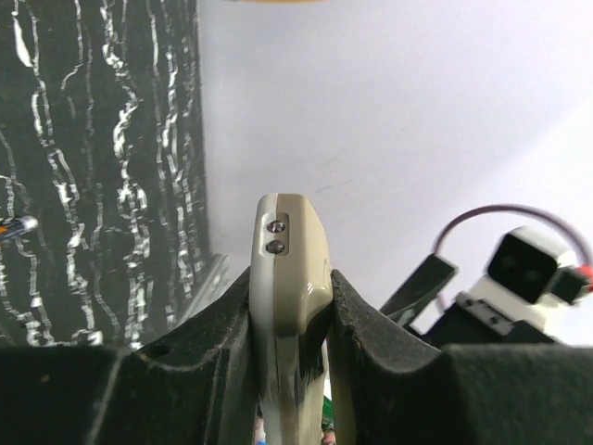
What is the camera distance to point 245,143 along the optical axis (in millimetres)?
683

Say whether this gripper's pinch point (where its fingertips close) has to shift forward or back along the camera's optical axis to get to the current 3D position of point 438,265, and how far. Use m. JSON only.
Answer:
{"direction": "forward", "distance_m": 0.135}

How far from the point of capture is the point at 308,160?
2.232 feet

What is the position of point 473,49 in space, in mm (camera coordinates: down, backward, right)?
(-256, -588, 261)

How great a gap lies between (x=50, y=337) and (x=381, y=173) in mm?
526

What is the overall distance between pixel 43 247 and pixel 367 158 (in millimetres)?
502

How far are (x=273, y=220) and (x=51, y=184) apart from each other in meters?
0.24

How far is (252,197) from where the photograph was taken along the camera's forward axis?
719 mm

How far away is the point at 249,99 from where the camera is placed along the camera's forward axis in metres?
0.66

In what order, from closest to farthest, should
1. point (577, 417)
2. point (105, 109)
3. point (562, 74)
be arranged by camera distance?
point (577, 417) → point (105, 109) → point (562, 74)

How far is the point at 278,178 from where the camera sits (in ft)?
2.29

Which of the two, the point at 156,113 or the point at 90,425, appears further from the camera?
the point at 156,113

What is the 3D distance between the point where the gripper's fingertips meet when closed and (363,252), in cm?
59.8

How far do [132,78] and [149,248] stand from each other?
0.18m

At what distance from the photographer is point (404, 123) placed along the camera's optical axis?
0.64 meters

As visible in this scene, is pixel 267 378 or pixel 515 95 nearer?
pixel 267 378

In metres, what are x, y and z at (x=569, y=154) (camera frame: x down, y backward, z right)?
(-0.107, -0.618, 0.428)

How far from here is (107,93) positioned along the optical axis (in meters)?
0.35

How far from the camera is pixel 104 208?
0.35m

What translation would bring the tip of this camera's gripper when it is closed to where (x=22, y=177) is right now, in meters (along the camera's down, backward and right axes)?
(-0.048, -0.107, -0.174)

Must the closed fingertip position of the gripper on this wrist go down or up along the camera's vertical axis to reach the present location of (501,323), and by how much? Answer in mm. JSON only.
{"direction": "down", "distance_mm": 49}

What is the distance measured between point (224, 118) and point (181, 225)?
22.2 centimetres

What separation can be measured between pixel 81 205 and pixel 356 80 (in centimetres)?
45.4

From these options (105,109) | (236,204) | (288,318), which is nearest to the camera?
(288,318)

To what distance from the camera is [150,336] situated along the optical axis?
470 mm

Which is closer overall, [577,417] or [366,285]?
[577,417]

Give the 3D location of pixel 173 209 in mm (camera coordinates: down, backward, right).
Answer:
(-16, -515, -157)
